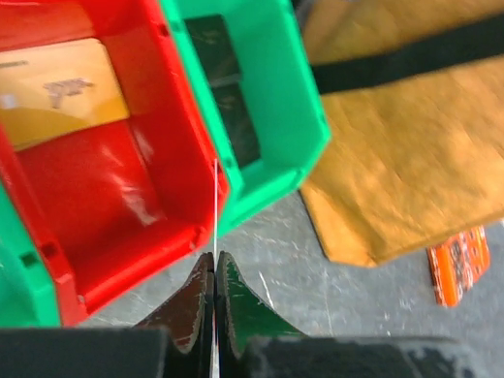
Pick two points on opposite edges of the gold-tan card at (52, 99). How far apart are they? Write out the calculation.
Physical span: about 5.6 cm
Edges: (37, 46), (63, 134)
Apparent span = sqrt((63 - 37)^2 + (134 - 46)^2) = 92 px
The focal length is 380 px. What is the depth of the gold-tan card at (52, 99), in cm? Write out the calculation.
Depth = focal length * physical span / apparent span = 380 * 5.6 / 92 = 23.1 cm
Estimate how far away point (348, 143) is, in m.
0.35
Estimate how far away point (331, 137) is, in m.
0.35
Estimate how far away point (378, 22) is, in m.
0.27
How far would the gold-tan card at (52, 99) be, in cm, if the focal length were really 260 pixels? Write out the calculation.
Depth = focal length * physical span / apparent span = 260 * 5.6 / 92 = 15.8 cm
